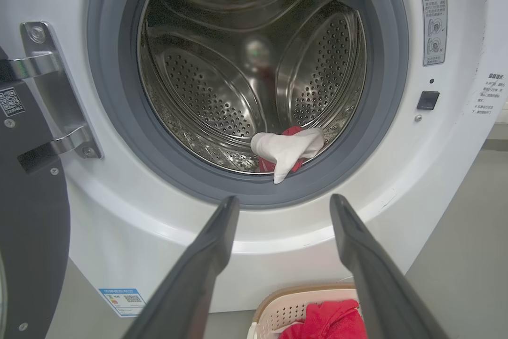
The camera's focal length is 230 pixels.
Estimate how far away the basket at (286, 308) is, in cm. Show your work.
Real span ≈ 18.5 cm
Endpoints: (252, 322), (348, 284)
Apparent span = √((348 − 252)² + (322 − 284)²) = 103 px
Distance from the camera = focal length × real span / apparent span = 230 × 18.5 / 103 = 41.3 cm
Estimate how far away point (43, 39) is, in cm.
19.7
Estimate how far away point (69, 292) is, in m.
0.522
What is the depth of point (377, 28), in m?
0.233
